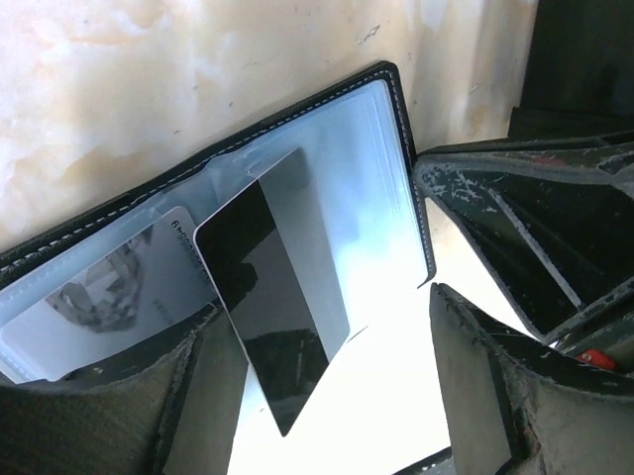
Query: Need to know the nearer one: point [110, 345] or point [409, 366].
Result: Point [110, 345] is closest.
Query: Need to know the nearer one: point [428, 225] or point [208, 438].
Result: Point [208, 438] is closest.
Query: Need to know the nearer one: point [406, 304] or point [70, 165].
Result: Point [70, 165] is closest.
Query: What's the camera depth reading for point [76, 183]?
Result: The camera is 11.8 cm from point [76, 183].
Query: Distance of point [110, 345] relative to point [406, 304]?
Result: My estimate is 13.0 cm.
